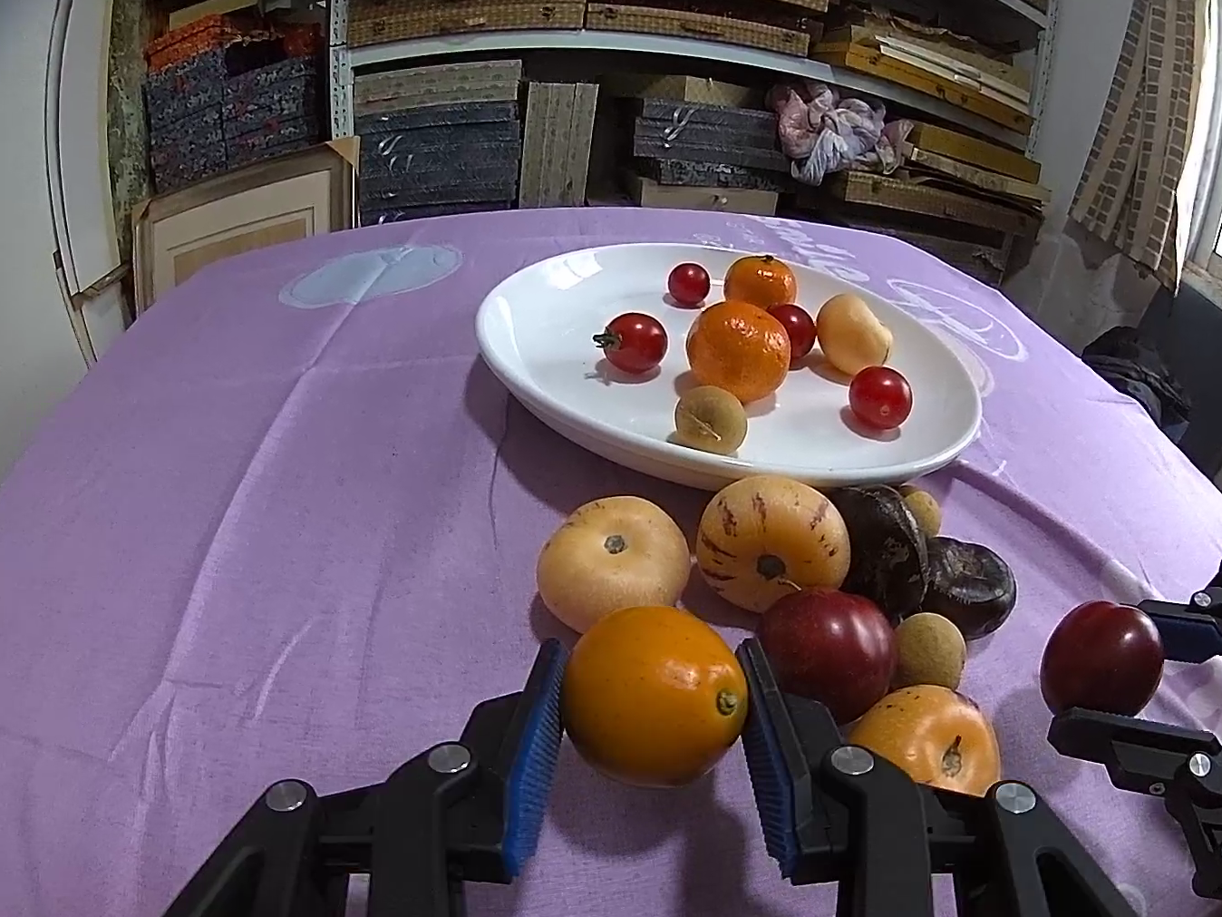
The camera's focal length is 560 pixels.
1. What is the camera-frame offset (left/right, up/down, forward/back) of the orange fruit at [654, 693] relative to the white plate at [559, 348]? Round it.
Right 5 cm, down 12 cm, back 18 cm.
2. Is the orange fruit at [654, 693] too wide relative to a 7 cm gripper opening?
No.
